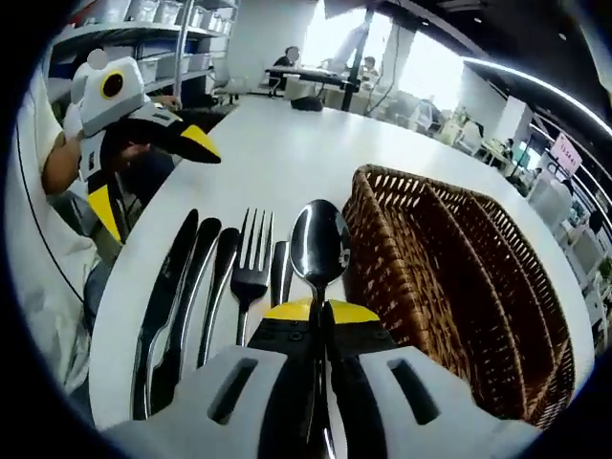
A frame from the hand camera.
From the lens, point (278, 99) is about 21.5 in away.
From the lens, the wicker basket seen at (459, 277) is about 5.1 in away.
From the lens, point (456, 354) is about 3.8 in away.
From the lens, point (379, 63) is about 119.6 in away.
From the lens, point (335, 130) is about 15.8 in away.
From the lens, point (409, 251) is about 6.8 in away.
